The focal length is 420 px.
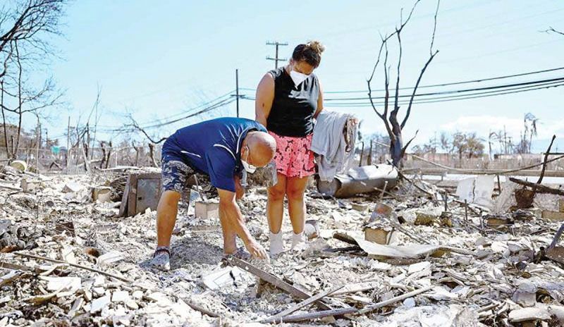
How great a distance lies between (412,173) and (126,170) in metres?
7.63

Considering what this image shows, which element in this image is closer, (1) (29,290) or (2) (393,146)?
(1) (29,290)

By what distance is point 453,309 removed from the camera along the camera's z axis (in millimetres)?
2113

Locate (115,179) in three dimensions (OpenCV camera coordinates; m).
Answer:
(-2.87, 0.27, 7.32)

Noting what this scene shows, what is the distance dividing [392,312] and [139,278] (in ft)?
4.57

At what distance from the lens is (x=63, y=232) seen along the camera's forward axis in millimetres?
3115

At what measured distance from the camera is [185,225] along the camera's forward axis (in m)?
4.43

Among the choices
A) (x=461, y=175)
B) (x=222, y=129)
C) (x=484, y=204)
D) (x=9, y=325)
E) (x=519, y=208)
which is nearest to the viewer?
(x=9, y=325)

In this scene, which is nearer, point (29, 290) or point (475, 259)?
point (29, 290)

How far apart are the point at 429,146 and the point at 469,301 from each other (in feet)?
142

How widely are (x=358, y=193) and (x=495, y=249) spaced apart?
17.7 ft

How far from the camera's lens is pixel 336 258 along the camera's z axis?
3109mm

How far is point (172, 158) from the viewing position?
2941 millimetres

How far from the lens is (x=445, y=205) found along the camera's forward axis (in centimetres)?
614

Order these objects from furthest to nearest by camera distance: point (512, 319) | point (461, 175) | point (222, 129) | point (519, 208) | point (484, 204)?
1. point (461, 175)
2. point (484, 204)
3. point (519, 208)
4. point (222, 129)
5. point (512, 319)

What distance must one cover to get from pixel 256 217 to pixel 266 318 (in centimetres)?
339

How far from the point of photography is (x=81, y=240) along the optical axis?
10.3 ft

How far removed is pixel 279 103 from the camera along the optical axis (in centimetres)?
321

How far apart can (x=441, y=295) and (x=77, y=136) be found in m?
27.6

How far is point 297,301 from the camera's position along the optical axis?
2.28 m

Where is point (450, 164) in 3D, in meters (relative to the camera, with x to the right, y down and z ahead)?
(12.96, 0.08, 32.44)

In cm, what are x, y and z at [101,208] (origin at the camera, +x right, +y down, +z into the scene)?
(-249, 63, 582)

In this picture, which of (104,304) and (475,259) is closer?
(104,304)
